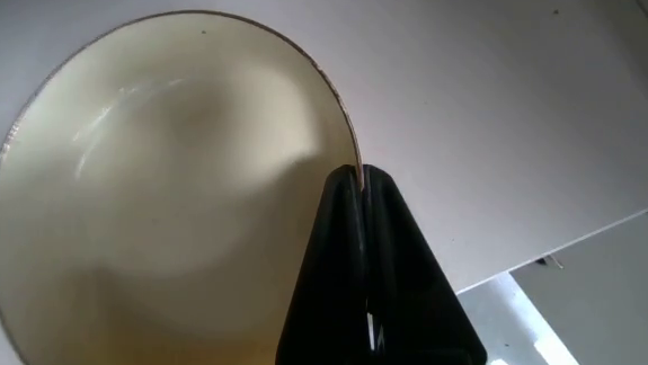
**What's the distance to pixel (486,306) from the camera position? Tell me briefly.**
50.0 centimetres, roughly.

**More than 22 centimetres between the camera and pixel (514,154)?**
Nope.

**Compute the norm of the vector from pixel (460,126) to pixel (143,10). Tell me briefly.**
Estimated: 15.7 centimetres.

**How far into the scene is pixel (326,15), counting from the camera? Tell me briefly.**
Pixel (326,15) sits about 16.4 centimetres away.

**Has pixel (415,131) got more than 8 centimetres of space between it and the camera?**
Yep.

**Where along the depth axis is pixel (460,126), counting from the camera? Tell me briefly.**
Depth: 14.6 centimetres.

